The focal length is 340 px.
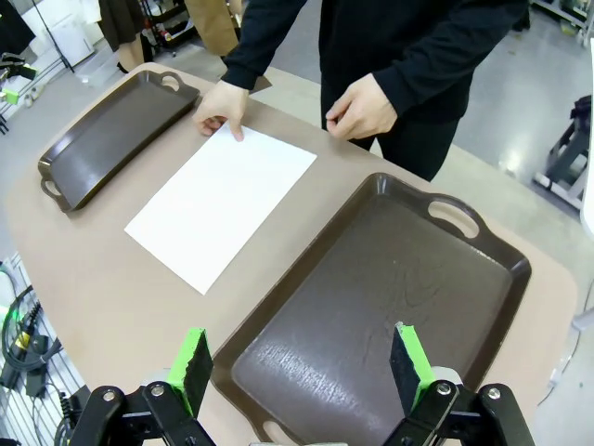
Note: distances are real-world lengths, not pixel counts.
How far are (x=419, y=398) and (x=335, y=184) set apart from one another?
0.460m

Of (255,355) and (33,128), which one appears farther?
(33,128)

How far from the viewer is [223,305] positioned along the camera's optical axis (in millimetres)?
452

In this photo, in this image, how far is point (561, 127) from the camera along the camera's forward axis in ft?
5.325

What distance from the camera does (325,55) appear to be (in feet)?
2.059

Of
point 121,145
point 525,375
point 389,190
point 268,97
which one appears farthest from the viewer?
point 268,97

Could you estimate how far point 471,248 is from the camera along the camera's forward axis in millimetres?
448

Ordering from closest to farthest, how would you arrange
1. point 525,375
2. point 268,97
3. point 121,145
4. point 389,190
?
point 525,375, point 389,190, point 121,145, point 268,97

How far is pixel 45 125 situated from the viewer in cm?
229.0

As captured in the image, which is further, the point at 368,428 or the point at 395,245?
the point at 395,245

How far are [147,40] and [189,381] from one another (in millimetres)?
2909

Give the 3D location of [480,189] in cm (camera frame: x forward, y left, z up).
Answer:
(149.1, -88.3, 21.5)

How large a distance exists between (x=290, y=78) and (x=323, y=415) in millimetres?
2104

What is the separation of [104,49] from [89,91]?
2.242 feet

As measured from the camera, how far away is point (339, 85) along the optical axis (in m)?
0.659

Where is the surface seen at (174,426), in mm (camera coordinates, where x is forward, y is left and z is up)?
(73, 33, -50)

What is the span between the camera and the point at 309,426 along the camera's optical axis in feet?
1.177

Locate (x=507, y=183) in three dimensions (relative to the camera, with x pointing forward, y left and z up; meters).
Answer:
(1.488, -1.054, 0.252)

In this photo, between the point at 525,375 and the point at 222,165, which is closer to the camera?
the point at 525,375

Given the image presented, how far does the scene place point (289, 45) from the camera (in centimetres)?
227.3

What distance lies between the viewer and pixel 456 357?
377 mm

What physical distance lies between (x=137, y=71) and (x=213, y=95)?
0.386 metres

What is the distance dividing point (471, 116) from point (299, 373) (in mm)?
1872
